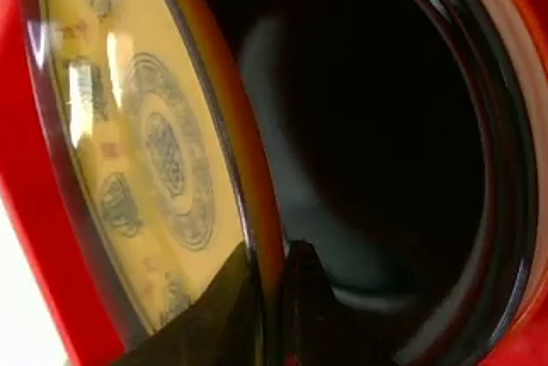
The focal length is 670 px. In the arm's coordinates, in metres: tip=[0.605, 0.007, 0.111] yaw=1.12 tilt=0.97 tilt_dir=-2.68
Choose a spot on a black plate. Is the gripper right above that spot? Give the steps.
Black plate: pixel (424, 142)
Where the gripper would land: (412, 205)
Offset right in the image ≈ 0.003 m
Offset up in the image ≈ 0.018 m
Image right, in the arm's axes = (cos(yaw), sin(yaw)) = (cos(1.12), sin(1.12)) = (0.436, 0.900)
Image up, in the arm's axes = (-sin(yaw), cos(yaw)) = (-0.900, 0.436)
Move = offset right × image right + offset up × image up = 0.003 × (0.436, 0.900) + 0.018 × (-0.900, 0.436) = (-0.015, 0.011) m
Goal = tip + move = (0.605, 0.007) + (-0.015, 0.011) = (0.590, 0.018) m
Length of the move = √((-0.015)² + 0.011²) = 0.019 m
Lined up (within 0.02 m)? 0.019 < 0.02, so yes
